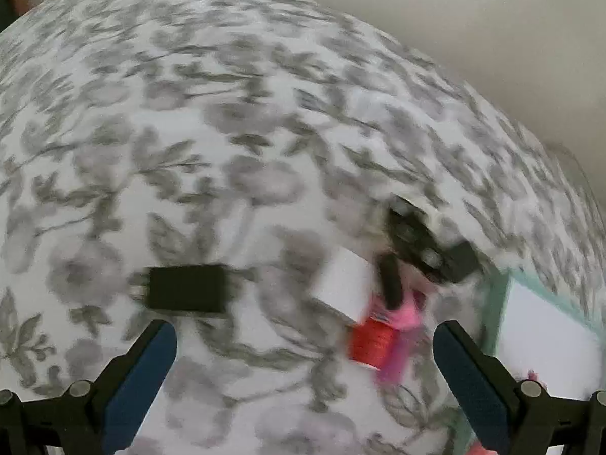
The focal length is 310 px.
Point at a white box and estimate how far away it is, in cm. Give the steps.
Position in the image: (343, 287)
Opposite edges: (333, 310), (363, 258)
Apparent span = √((363 − 333)² + (310 − 258)²) = 60 px
Actual span ≈ 4.2 cm
Distance from the camera = focal length × actual span ÷ apparent span = 310 × 4.2 ÷ 60 = 21.7 cm
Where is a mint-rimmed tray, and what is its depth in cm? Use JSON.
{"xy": [491, 317], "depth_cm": 23.4}
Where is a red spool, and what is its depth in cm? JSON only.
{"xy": [369, 340], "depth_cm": 20.5}
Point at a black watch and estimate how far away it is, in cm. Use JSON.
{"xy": [425, 249], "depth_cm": 19.0}
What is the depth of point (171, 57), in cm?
29.3
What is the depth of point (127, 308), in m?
0.194
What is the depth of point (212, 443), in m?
0.172
